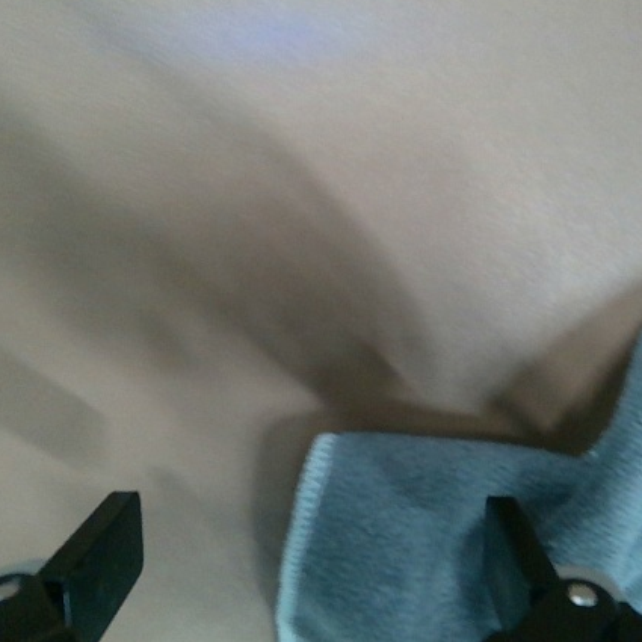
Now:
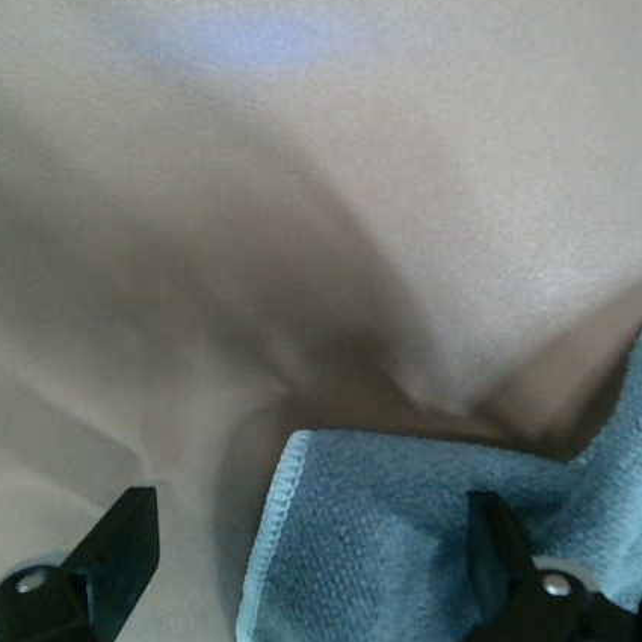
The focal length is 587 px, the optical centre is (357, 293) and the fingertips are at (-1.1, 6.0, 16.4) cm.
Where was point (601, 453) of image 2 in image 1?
[606, 446]
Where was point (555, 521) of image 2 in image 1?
[564, 511]
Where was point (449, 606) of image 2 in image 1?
[471, 593]
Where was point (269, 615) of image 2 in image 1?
[305, 603]
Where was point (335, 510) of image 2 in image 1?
[359, 505]
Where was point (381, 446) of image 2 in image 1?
[400, 446]
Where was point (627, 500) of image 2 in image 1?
[630, 489]
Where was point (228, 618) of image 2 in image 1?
[269, 607]
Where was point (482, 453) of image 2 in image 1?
[495, 450]
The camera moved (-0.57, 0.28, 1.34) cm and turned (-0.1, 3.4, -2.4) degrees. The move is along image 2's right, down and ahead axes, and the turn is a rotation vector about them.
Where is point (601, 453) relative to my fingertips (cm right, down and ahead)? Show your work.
Match in image 1: (606, 446)
Lens distortion: small
With the camera's turn undone = (606, 446) rotated by (0.1, -3.4, 2.4) degrees = (559, 451)
Parallax in x = 559 - 601 = -42 px
Pixels from centre = 559 - 357 = 202 px
Depth = (focal length * move right - pixels from centre * move ahead) / parallax = (587 * (-0.57) - 202 * 1.34) / (-42) = (-334.59 - 270.68) / (-42) = -605.27 / (-42) = 14.4 cm
Right of the camera = (x - centre x) * depth / focal length = (601 - 357) * 14.4 / 587 = 6.0 cm
Down from the camera = (y - centre y) * depth / focal length = (453 - 293) * 14.4 / 587 = 3.9 cm
From the fingertips = (right, down, depth) - fingertips = (6.0, 3.9, 14.4) - (-1.1, 6.0, 16.4) = (7.1, -2.1, -2.0) cm
Between the fingers? no
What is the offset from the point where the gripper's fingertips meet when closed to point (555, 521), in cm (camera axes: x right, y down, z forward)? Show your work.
Match in image 1: (564, 511)
Lens distortion: small
With the camera's turn undone = (564, 511) rotated by (0.1, -3.4, 2.4) degrees = (516, 513)
Parallax in x = 516 - 555 = -39 px
Pixels from centre = 516 - 357 = 159 px
Depth = (focal length * move right - pixels from centre * move ahead) / parallax = (587 * (-0.57) - 159 * 1.34) / (-39) = (-334.59 - 213.06) / (-39) = -547.65 / (-39) = 14.0 cm
Right of the camera = (x - centre x) * depth / focal length = (555 - 357) * 14.0 / 587 = 4.7 cm
Down from the camera = (y - centre y) * depth / focal length = (521 - 293) * 14.0 / 587 = 5.4 cm
From the fingertips = (right, down, depth) - fingertips = (4.7, 5.4, 14.0) - (-1.1, 6.0, 16.4) = (5.8, -0.6, -2.4) cm
Between the fingers? no
